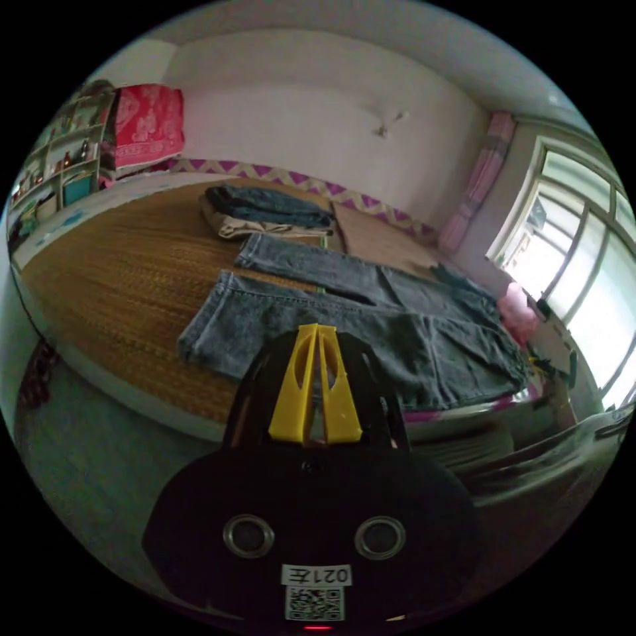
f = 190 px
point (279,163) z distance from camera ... 170.6 cm
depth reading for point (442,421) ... 35.5 cm
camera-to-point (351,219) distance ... 133.9 cm
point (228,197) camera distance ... 50.3 cm
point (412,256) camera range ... 118.7 cm
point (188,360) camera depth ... 21.1 cm
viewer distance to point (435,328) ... 50.5 cm
